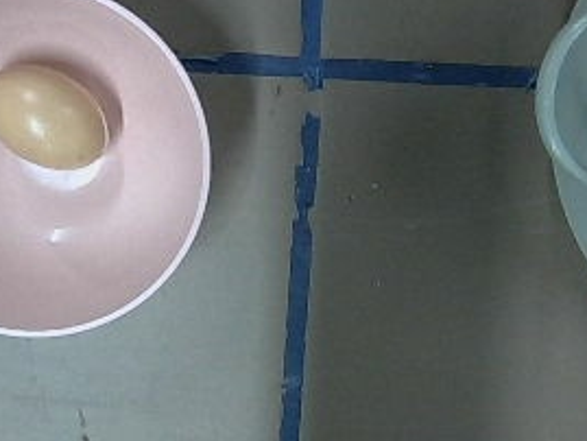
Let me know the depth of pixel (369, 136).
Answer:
Around 482mm.
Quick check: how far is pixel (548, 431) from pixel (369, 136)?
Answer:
Around 174mm.
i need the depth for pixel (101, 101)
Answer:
Around 463mm.
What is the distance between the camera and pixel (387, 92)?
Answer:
Around 479mm.
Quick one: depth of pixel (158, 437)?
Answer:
Around 503mm.
